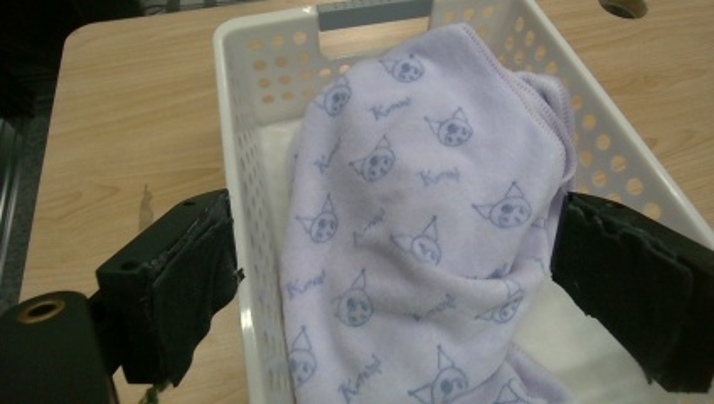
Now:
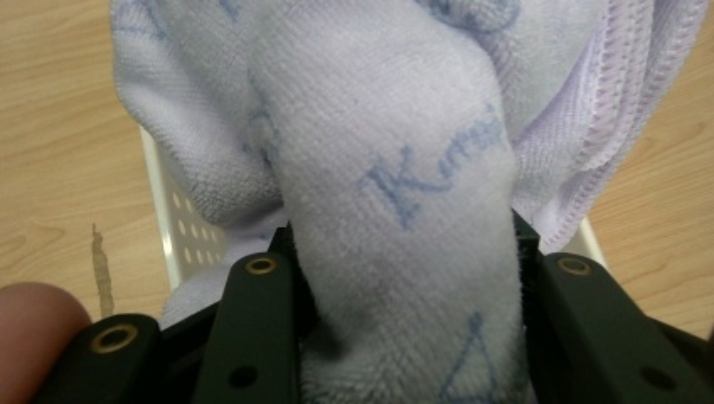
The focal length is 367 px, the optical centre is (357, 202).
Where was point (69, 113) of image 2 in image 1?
[143, 98]
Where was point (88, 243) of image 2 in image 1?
[138, 200]
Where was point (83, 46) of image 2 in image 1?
[164, 52]
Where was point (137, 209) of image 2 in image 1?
[190, 173]
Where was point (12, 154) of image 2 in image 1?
[88, 126]
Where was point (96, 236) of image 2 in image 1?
[147, 195]
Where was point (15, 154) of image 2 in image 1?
[90, 126]
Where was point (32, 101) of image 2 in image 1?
[114, 89]
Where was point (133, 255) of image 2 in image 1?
hidden
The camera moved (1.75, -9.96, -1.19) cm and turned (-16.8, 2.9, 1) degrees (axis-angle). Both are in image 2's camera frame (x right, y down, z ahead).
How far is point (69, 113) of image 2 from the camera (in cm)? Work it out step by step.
Same point in image 1: (143, 98)
Lens distortion: small
Corrected for the turn = (143, 98) rotated by (16.8, -2.9, -1) degrees = (81, -34)
Shift in y = -34 - 113 = -147 px
Pixels from centre = -34 - 202 = -236 px
Depth = (focal length · move down - pixels from centre · move ahead) / shift = (367 · (-9.96) - (-236) · (-1.19)) / (-147) = (-3655.32 - 280.84) / (-147) = -3936.16 / (-147) = 26.8 cm
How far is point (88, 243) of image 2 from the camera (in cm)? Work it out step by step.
Same point in image 1: (138, 200)
Lens distortion: small
Corrected for the turn = (138, 200) rotated by (16.8, -2.9, -1) degrees = (100, 91)
Shift in y = 91 - 243 = -152 px
Pixels from centre = 91 - 202 = -111 px
Depth = (focal length · move down - pixels from centre · move ahead) / shift = (367 · (-9.96) - (-111) · (-1.19)) / (-152) = (-3655.32 - 132.09) / (-152) = -3787.41 / (-152) = 24.9 cm
